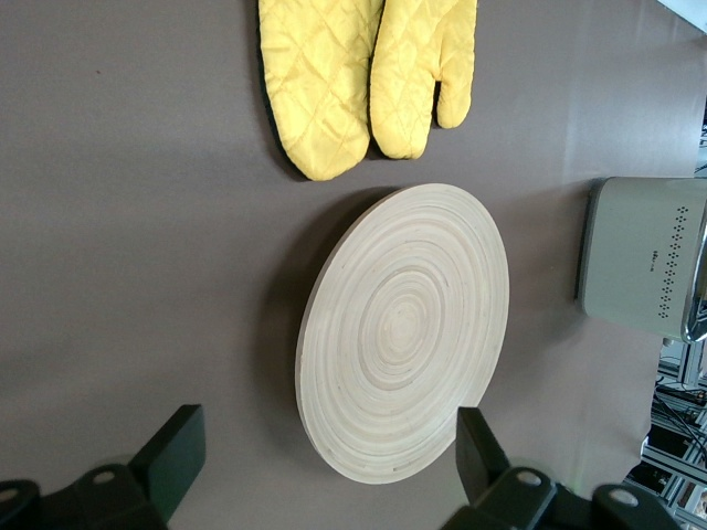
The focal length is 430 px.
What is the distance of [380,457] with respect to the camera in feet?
1.371

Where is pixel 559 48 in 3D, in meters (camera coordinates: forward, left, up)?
(0.586, -0.279, 0.306)

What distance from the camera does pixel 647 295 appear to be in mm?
669

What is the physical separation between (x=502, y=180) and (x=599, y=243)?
28.9 cm

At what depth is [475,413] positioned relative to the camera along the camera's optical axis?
14.3 centimetres

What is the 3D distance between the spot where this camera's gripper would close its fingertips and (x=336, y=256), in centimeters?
18.2

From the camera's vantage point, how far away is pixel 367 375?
0.415m

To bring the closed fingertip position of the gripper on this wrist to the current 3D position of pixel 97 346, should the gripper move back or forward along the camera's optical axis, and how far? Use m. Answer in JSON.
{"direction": "forward", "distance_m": 0.106}

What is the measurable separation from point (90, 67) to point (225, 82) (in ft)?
0.269

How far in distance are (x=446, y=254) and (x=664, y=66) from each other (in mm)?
794

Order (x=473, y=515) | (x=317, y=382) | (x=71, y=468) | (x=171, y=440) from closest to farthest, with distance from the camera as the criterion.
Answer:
(x=473, y=515), (x=171, y=440), (x=71, y=468), (x=317, y=382)

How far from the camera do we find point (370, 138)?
0.387 meters

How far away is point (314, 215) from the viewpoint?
363 millimetres

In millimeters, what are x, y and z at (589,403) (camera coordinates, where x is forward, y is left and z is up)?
(934, -511, -294)

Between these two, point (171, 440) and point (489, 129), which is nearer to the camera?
point (171, 440)

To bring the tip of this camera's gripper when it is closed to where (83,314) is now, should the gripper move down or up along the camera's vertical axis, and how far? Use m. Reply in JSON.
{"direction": "up", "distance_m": 0.035}

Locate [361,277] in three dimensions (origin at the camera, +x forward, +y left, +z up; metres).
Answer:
(0.377, -0.004, -0.007)

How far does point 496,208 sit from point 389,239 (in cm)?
22.4

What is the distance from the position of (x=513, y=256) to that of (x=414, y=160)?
247 mm

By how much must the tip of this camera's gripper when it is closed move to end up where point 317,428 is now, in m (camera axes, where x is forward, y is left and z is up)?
(0.189, 0.022, -0.070)

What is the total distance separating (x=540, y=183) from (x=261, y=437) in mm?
503

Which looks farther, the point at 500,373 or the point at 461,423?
the point at 500,373

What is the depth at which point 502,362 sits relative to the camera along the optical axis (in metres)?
0.632

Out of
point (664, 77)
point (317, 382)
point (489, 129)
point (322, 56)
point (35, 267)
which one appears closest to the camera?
point (35, 267)

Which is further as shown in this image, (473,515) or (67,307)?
(67,307)

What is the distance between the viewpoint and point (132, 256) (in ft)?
0.900

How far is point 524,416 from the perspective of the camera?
717 mm
